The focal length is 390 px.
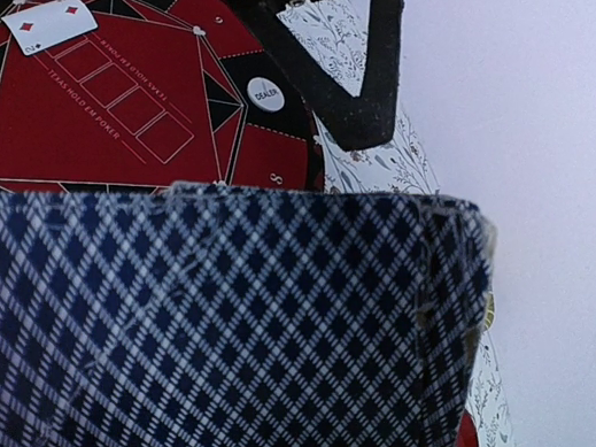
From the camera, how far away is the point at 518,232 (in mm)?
482

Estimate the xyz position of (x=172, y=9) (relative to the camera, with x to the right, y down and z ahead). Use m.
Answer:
(-0.145, -0.247, 0.391)

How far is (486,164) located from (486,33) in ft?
0.650

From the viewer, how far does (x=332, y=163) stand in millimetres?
445

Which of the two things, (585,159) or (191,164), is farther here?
(585,159)

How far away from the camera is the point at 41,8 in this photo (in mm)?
286

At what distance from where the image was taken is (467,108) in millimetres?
529

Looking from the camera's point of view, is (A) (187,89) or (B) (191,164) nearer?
(B) (191,164)

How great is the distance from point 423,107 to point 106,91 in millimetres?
474

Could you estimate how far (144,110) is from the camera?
32.2cm

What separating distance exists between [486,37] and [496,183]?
218 mm

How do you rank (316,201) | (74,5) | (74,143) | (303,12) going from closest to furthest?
(316,201) → (74,143) → (74,5) → (303,12)

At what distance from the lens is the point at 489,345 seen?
19.96 inches

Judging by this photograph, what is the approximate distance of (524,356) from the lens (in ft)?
1.546

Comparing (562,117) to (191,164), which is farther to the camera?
(562,117)

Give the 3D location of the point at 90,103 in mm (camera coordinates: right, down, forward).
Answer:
(-178, -101, 292)

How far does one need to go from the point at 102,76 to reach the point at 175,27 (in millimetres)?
121

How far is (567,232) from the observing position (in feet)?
1.397

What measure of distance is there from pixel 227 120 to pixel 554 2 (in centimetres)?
46.9

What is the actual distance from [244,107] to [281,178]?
8.7 cm

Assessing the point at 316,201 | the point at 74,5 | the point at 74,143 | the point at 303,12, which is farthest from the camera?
the point at 303,12

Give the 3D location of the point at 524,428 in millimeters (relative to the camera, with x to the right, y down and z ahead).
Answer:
(334, 305, 460)

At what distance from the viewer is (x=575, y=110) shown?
15.90 inches
